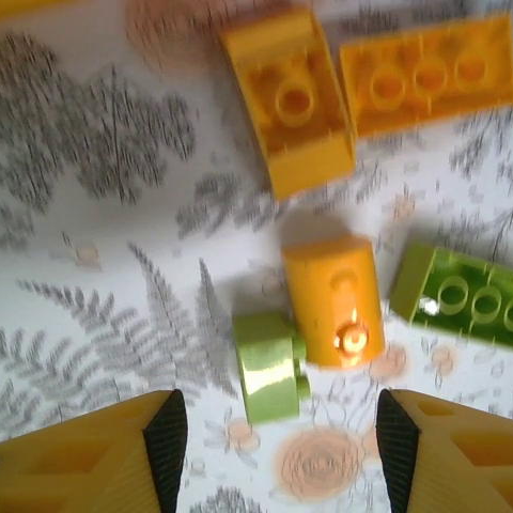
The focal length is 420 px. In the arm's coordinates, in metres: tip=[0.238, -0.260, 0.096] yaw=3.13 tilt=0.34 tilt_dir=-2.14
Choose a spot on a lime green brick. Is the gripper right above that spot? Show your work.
Lime green brick: at (454, 293)
Going straight down, the gripper lands at: (249, 325)
Offset right in the picture ≈ 0.083 m
Offset up in the picture ≈ 0.007 m
Picture right, in the arm's axes = (cos(yaw), sin(yaw)) = (cos(3.13), sin(3.13)) = (-1.000, 0.012)
Picture up, in the arm's axes = (-sin(yaw), cos(yaw)) = (-0.012, -1.000)
Move = offset right * picture right + offset up * picture up = 0.083 * (-1.000, 0.012) + 0.007 * (-0.012, -1.000) = (-0.083, -0.006) m
Target = tip + move = (0.238, -0.260) + (-0.083, -0.006) = (0.155, -0.266) m
Distance to move = sqrt((-0.083)^2 + (-0.006)^2) = 0.083 m
Lined up (within 0.02 m)? 0.083 >= 0.02, so no
